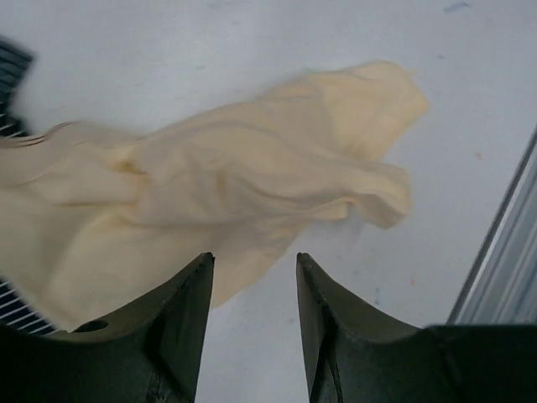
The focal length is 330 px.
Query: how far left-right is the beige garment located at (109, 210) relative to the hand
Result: For the beige garment: 10.5 centimetres left.
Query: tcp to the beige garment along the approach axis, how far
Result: Roughly 6.6 centimetres ahead of the tips.
